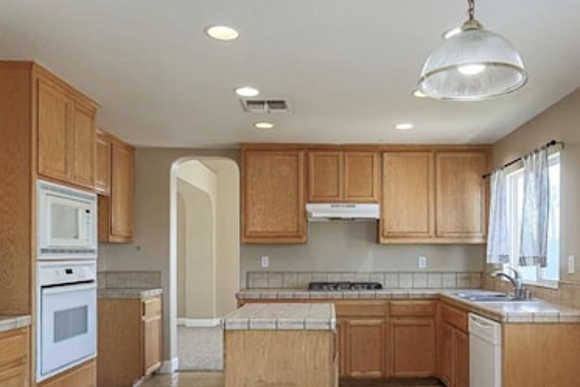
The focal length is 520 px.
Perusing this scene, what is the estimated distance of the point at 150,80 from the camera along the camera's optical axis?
355 cm

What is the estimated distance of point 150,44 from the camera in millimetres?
2945

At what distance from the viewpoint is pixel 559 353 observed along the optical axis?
2.90 m

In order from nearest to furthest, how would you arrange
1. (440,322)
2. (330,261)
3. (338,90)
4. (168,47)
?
(168,47) → (338,90) → (440,322) → (330,261)

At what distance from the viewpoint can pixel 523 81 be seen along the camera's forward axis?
184cm

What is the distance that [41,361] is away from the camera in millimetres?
3176

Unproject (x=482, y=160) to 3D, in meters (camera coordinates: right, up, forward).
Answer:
(1.97, 0.33, 5.19)

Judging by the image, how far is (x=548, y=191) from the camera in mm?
3588

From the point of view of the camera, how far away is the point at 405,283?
5.42 m

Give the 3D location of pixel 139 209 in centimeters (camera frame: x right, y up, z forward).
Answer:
(-155, -18, 572)

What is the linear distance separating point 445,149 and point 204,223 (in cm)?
524

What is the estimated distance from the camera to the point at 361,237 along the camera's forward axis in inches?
218

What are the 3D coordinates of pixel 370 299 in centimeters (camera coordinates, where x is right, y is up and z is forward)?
(77, -101, 484)

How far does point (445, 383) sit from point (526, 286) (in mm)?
1173

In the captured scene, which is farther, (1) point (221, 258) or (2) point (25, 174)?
(1) point (221, 258)

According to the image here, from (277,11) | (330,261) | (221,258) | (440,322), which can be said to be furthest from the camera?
(221,258)

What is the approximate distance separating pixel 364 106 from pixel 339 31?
1.33 meters

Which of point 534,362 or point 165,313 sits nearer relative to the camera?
point 534,362

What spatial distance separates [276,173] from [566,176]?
274 centimetres

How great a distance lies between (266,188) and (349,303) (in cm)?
140

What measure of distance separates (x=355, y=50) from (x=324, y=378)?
180 cm

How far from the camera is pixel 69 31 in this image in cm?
284

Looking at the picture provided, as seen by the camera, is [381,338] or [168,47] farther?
[381,338]
